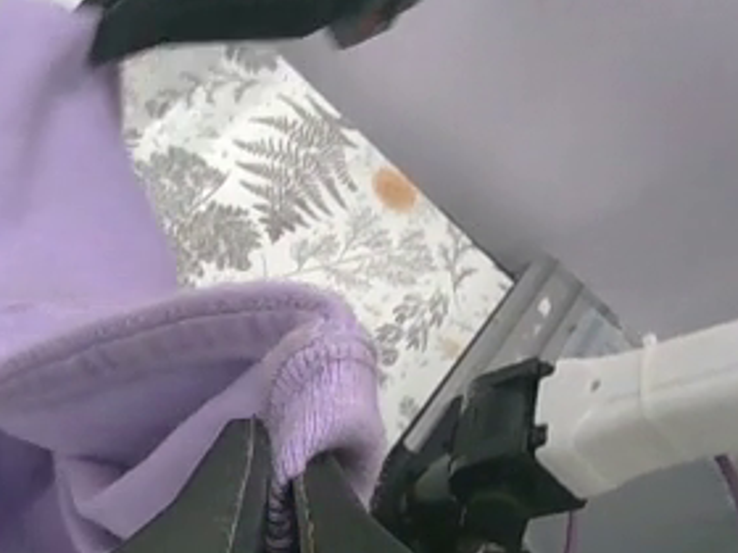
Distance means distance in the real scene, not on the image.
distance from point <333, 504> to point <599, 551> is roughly 693 millimetres
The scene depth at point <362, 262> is 783 millimetres.
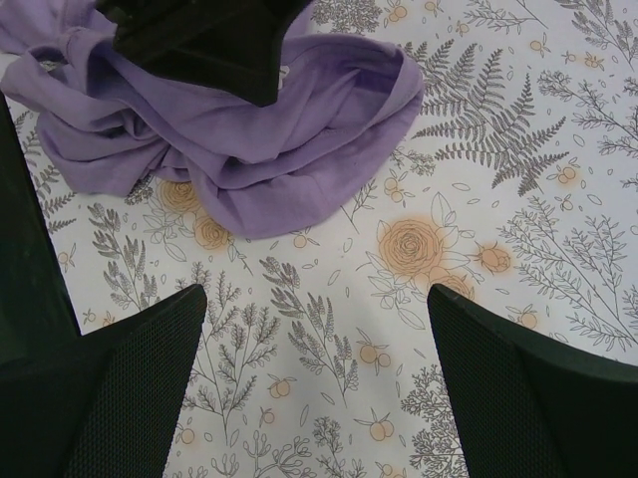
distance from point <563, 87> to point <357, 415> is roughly 279 millimetres
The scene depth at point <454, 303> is 122 millimetres.
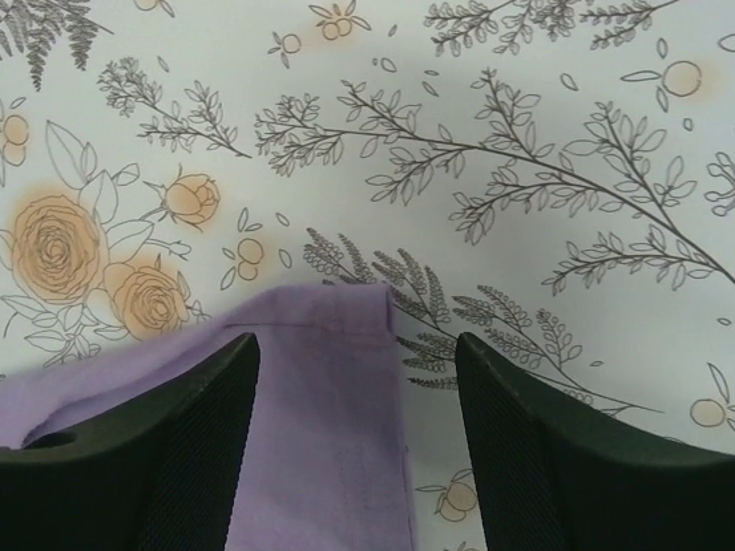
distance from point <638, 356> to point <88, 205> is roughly 180 millimetres
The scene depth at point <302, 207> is 160 millimetres.
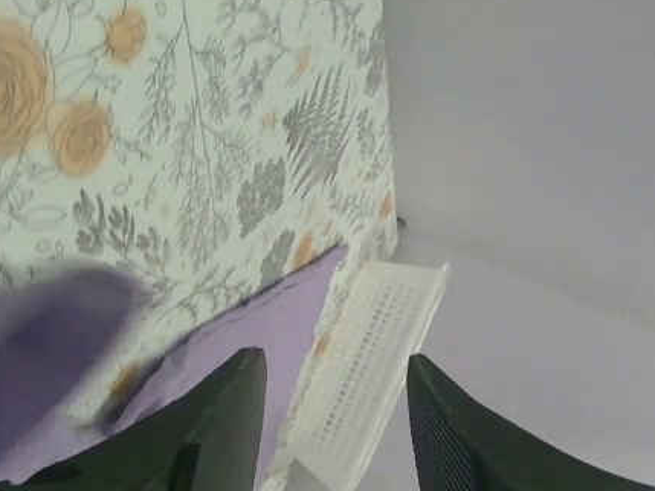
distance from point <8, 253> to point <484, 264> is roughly 928 millimetres
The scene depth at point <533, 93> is 541 millimetres.
